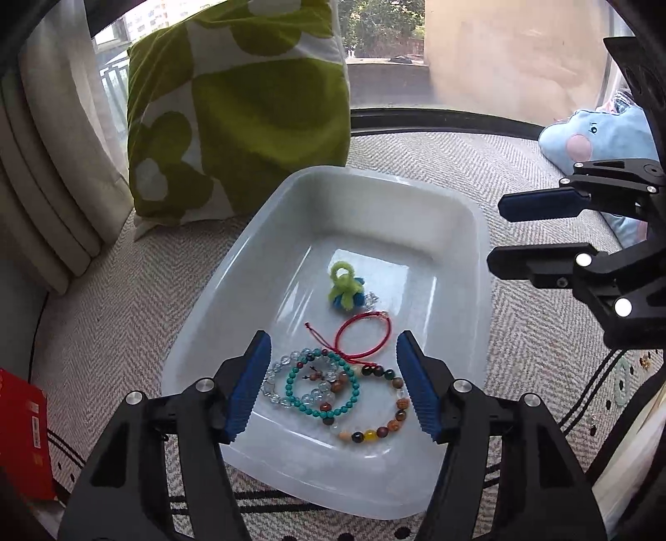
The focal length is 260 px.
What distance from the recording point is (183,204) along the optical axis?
1.018 feet

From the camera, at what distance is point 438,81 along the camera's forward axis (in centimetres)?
42.6

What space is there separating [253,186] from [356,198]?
0.12 meters

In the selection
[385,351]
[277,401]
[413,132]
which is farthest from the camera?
[413,132]

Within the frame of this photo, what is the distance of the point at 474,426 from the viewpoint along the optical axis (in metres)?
0.06

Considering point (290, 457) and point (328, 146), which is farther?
point (328, 146)

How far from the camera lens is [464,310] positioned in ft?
0.59

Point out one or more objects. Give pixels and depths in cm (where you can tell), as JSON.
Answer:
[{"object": "white plastic tub", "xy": [474, 233], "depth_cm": 20.6}, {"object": "red box", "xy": [21, 438]}, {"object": "red cord bracelet", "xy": [366, 333]}, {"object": "turquoise bead bracelet", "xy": [354, 396]}, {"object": "mixed-colour bead bracelet", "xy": [393, 423]}, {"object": "clear bead bracelet", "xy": [274, 370]}]

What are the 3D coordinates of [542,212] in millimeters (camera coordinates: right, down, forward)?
(122, -34, 109)

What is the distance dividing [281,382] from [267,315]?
0.07 m

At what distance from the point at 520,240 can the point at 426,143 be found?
0.26 meters

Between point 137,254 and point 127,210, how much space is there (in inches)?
5.59

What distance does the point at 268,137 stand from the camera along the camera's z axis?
25.7 cm

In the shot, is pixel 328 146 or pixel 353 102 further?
pixel 353 102

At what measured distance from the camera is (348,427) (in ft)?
0.59

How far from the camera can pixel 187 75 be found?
219 millimetres

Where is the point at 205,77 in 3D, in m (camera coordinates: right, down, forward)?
(-0.159, -0.244, 0.223)

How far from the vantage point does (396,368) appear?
0.685 ft
